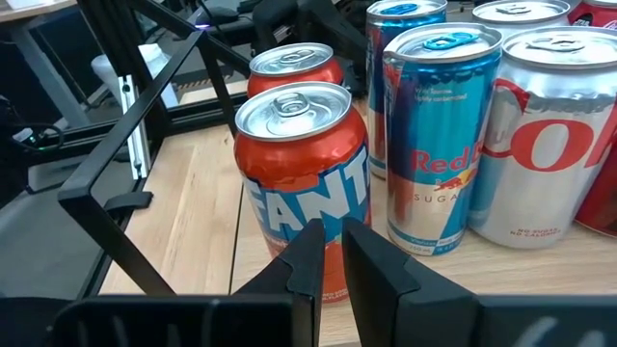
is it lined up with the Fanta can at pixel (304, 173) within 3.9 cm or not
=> Yep
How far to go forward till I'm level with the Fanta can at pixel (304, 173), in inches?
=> 0.9 in forward.
